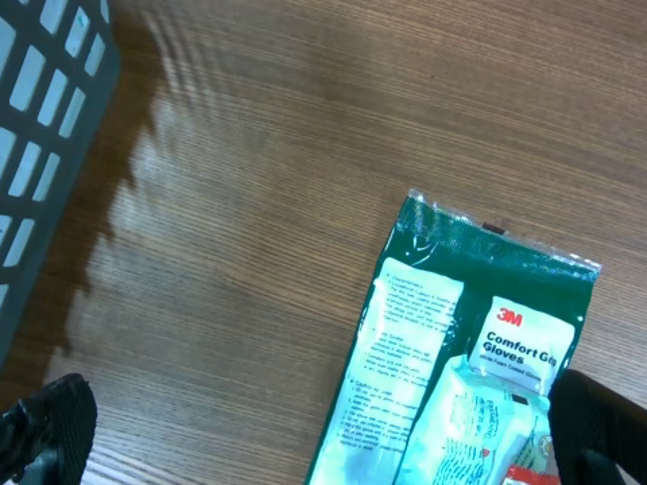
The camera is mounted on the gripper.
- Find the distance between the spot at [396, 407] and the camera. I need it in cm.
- 26.5 cm
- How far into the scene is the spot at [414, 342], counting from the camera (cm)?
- 26.8 cm
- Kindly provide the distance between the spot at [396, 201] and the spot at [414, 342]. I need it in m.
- 0.091 m
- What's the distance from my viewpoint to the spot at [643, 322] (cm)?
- 28.8 cm
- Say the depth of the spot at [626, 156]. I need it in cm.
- 29.5 cm
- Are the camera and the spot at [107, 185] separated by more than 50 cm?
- no
